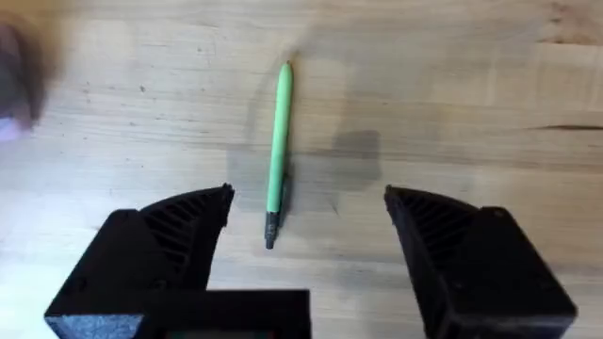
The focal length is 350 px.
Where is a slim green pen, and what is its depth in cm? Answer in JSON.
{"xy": [285, 75], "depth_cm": 25.1}
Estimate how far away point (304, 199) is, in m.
0.283
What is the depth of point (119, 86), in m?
0.264
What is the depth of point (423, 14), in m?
0.243
